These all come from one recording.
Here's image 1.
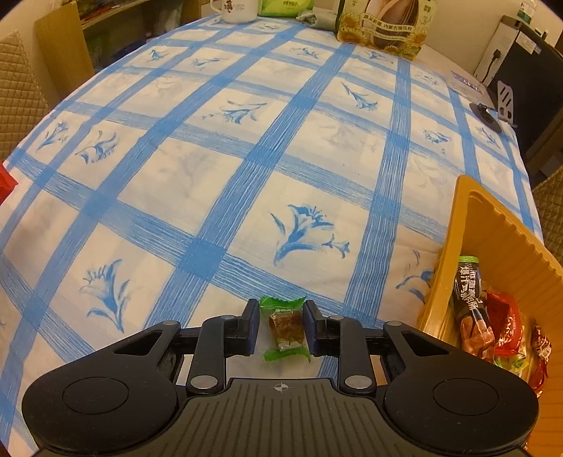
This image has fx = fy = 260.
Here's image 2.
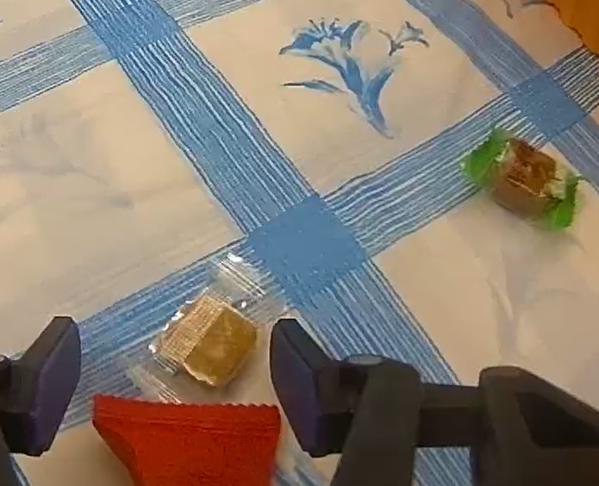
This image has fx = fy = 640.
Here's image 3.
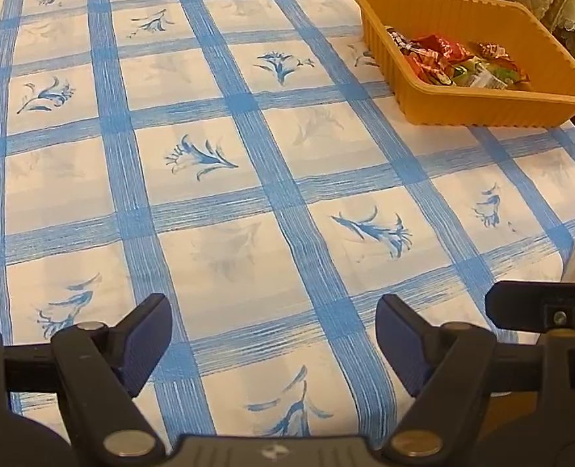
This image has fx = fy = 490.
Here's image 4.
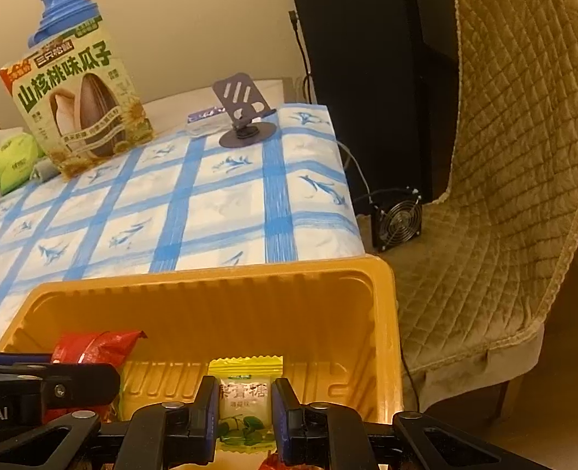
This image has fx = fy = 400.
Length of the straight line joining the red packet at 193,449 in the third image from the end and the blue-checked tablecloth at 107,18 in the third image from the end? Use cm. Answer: 17 cm
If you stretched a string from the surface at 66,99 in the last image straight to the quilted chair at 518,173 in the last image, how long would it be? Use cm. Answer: 78 cm
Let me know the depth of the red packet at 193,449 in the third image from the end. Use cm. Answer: 15 cm
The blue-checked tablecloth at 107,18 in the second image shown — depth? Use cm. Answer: 23 cm
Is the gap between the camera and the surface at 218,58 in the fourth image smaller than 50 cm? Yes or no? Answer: no
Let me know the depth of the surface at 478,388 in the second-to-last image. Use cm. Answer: 7 cm
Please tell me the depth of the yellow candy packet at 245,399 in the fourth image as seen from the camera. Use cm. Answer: 12 cm
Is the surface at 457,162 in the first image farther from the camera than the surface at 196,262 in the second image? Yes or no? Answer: yes
